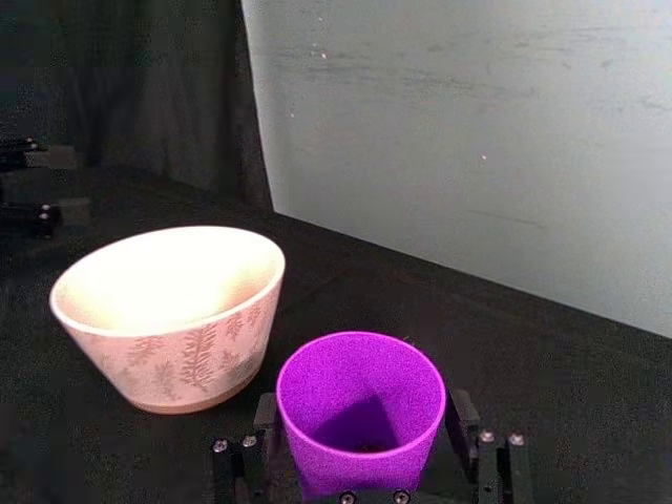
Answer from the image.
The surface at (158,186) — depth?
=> I'd estimate 66.3 cm.
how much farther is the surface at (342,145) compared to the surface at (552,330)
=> The gap is 49.1 cm.
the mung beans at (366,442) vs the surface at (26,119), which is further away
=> Probably the surface at (26,119).
